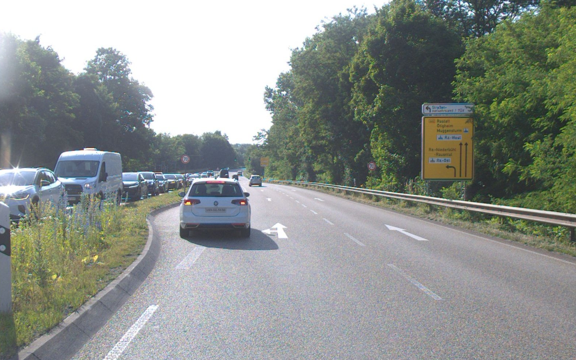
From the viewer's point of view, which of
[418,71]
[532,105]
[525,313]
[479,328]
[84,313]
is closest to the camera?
[84,313]

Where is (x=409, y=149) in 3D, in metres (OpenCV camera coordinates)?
(8.14, -1.93, 39.86)

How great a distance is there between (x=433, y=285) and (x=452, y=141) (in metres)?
21.5

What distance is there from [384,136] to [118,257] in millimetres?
36387

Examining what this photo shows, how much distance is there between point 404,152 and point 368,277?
34.4 m

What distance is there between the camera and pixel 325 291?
796 centimetres

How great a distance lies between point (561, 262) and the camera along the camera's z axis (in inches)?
440

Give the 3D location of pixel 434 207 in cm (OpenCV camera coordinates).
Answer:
(635, 114, 2589)

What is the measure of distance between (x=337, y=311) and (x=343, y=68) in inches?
1913

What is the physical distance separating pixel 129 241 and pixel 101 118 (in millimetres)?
69853

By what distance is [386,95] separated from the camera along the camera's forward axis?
3873 cm

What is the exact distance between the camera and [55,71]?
59592 mm

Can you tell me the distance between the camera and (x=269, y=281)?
28.1 feet

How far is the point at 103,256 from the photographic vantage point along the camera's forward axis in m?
9.68

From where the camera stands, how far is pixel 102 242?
11048mm

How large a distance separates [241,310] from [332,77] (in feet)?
178

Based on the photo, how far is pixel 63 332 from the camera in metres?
5.16

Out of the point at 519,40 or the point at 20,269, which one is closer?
the point at 20,269

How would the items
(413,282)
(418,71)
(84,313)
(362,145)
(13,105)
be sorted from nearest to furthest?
(84,313)
(413,282)
(418,71)
(13,105)
(362,145)

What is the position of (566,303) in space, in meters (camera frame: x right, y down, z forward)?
(3.48, 1.47, 7.49)

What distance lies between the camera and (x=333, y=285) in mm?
8287

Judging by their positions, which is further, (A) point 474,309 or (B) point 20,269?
(A) point 474,309
